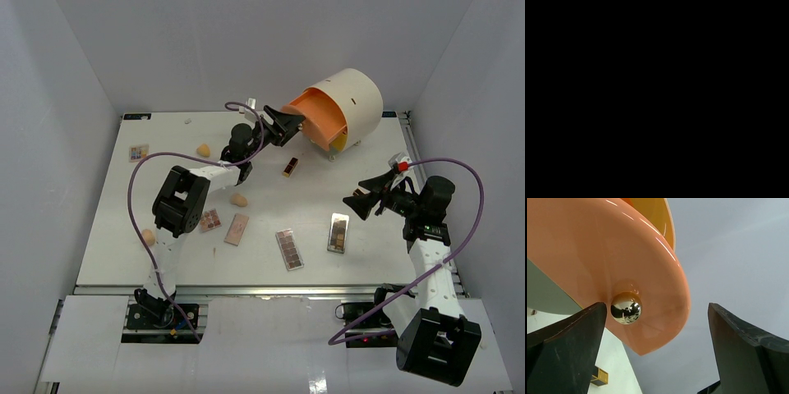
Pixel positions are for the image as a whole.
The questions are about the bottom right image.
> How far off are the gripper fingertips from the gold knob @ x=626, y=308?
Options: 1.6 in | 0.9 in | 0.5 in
0.9 in
